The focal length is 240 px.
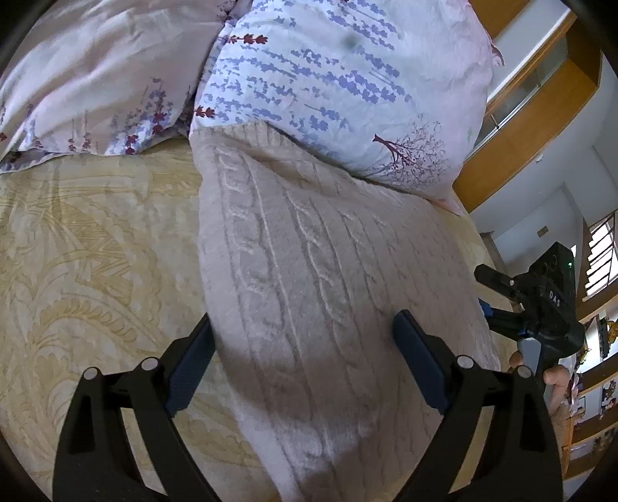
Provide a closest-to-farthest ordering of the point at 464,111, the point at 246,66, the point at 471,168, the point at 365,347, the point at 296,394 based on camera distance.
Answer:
the point at 296,394, the point at 365,347, the point at 246,66, the point at 464,111, the point at 471,168

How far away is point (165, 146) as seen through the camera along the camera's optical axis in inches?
6.27

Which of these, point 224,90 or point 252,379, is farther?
point 224,90

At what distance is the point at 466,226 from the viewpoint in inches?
15.84

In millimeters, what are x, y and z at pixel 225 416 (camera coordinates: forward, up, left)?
(92, -82, 41)

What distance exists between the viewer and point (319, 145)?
181 mm

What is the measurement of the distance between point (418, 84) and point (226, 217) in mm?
208

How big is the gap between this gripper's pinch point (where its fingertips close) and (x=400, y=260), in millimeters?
67

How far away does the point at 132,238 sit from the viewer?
0.114 m

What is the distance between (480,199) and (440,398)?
161.4 centimetres

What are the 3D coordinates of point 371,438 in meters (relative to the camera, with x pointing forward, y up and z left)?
(0.080, -0.085, -0.029)

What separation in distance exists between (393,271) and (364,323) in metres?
0.042

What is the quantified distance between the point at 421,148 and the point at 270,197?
0.628 ft

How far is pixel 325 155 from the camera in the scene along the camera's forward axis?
193 millimetres

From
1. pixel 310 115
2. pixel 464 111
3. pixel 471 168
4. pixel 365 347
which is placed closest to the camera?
pixel 365 347

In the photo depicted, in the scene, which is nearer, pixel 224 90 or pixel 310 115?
pixel 224 90

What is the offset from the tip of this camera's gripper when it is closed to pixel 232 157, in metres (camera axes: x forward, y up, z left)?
(0.001, 0.092, 0.045)

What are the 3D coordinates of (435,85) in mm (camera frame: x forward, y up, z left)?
(169, 167, -128)

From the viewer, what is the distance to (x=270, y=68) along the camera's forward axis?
0.129 meters

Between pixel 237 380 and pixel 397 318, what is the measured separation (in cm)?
8.2

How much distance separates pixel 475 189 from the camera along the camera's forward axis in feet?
4.028

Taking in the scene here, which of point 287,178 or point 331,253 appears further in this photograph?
point 287,178

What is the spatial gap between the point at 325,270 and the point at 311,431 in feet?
0.241

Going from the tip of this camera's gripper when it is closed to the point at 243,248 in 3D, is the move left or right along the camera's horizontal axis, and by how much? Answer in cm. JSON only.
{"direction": "left", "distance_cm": 2.8}

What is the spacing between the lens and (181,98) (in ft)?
0.442

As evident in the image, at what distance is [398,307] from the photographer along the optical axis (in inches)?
4.84

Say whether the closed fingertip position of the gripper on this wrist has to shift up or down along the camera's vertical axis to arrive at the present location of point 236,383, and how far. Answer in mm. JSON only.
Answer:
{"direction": "down", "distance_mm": 20}
